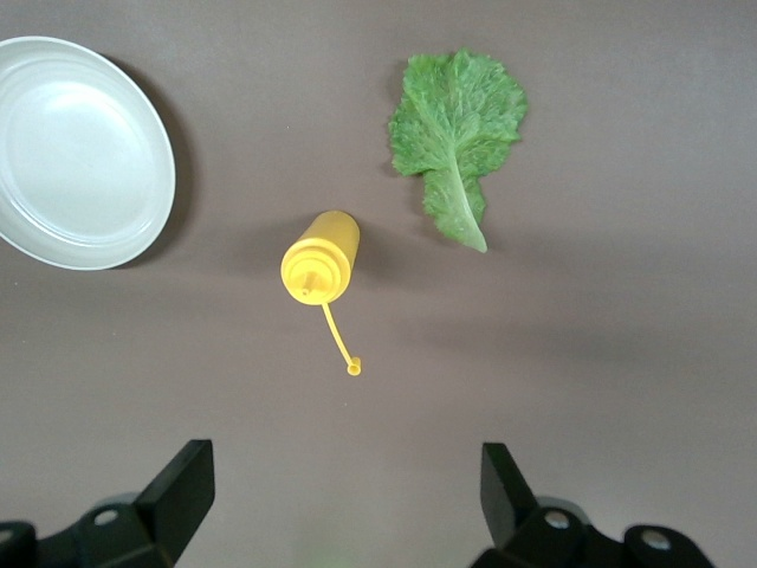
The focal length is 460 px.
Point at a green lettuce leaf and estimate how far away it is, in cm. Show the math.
Pixel: (459, 124)
Endpoints: (429, 214), (476, 54)
Span in the image = √((476 - 429)² + (214 - 54)²) = 167 px
Real span ≈ 14.0 cm
Distance from the camera = focal length · real span / span in the image = 460 · 14.0 / 167 = 38.6 cm
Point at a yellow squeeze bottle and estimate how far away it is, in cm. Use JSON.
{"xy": [321, 256], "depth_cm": 30.2}
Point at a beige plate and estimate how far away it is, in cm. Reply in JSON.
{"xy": [77, 149], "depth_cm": 41.7}
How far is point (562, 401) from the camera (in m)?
0.499
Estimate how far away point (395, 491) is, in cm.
54.3
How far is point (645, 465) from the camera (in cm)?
52.4
